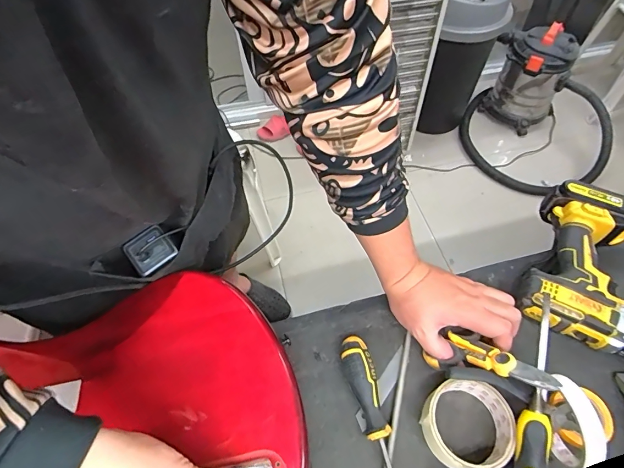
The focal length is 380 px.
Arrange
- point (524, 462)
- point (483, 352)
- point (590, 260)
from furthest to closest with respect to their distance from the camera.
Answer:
point (590, 260), point (483, 352), point (524, 462)

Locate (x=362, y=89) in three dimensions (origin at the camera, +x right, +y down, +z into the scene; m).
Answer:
(0.042, -0.121, 0.312)

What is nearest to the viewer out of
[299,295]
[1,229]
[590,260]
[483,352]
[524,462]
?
[1,229]

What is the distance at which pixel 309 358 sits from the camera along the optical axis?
45.9 cm

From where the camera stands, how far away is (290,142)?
1699mm

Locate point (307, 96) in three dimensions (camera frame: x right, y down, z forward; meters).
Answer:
(-0.004, -0.113, 0.310)

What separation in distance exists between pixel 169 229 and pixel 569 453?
19.69 inches

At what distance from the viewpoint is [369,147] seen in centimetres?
34.6

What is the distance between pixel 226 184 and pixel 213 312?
165 millimetres

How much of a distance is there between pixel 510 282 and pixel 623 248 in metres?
0.20

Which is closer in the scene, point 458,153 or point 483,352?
point 483,352

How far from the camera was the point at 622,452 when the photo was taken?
0.39 meters

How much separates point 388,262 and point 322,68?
24.2cm

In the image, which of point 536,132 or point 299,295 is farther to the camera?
point 536,132

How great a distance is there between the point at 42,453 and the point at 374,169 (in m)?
0.33

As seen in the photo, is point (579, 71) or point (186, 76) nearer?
point (186, 76)

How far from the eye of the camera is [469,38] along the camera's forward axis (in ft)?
4.53

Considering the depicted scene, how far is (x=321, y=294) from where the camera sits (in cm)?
135.7

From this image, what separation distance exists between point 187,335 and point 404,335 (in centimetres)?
25.4

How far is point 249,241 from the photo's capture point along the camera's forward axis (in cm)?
123.3

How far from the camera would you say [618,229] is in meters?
0.50

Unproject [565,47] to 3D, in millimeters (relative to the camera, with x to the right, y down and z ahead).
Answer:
(1060, -780, 1539)

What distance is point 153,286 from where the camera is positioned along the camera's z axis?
48.6 cm
